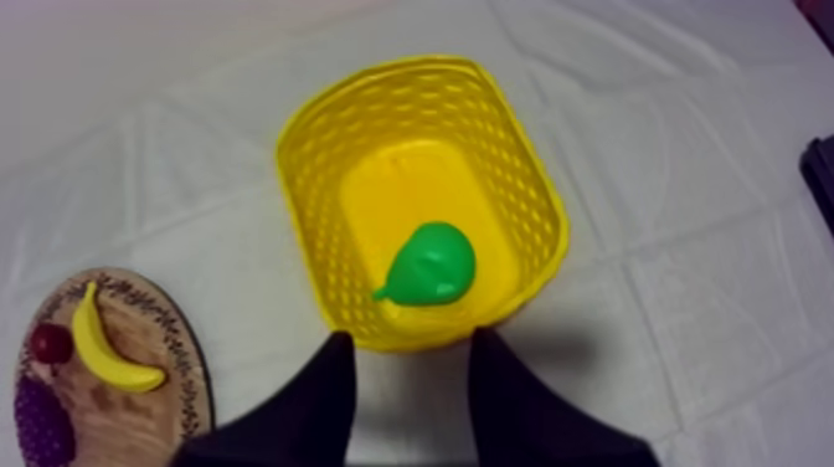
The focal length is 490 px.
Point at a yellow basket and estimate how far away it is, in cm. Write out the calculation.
Location: (312, 126)
Endpoints: (298, 242), (541, 161)
Span in the image = √((541 − 298)² + (242 − 161)²) = 256 px
Real span ≈ 17.5 cm
Depth = focal length × real span ÷ span in the image = 490 × 17.5 ÷ 256 = 33.5 cm
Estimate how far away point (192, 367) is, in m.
0.388
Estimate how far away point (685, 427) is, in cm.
34.8
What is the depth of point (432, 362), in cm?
38.9
